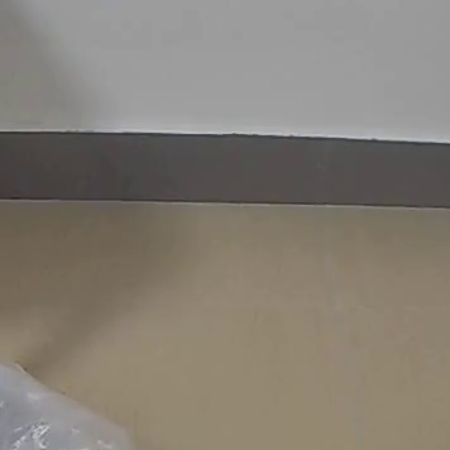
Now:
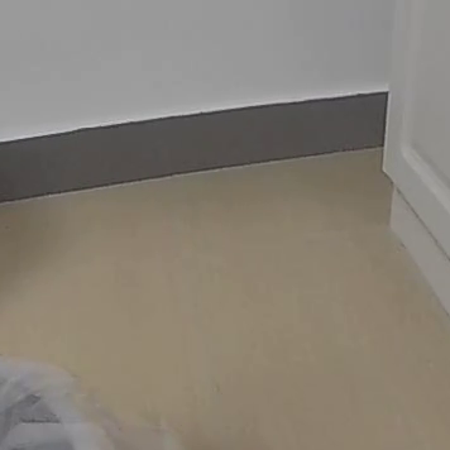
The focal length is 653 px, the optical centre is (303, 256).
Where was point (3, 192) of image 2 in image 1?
[129, 189]
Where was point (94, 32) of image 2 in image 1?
[271, 24]
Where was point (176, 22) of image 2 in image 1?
[367, 29]
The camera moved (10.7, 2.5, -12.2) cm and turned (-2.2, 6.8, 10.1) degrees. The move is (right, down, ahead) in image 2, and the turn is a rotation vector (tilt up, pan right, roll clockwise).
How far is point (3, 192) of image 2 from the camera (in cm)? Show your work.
Same point in image 1: (129, 189)
Lens distortion: too large to triangulate
Estimated depth ≈ 87.8 cm
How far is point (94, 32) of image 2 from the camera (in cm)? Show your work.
Same point in image 1: (271, 24)
Lens distortion: too large to triangulate
Estimated depth ≈ 79.6 cm
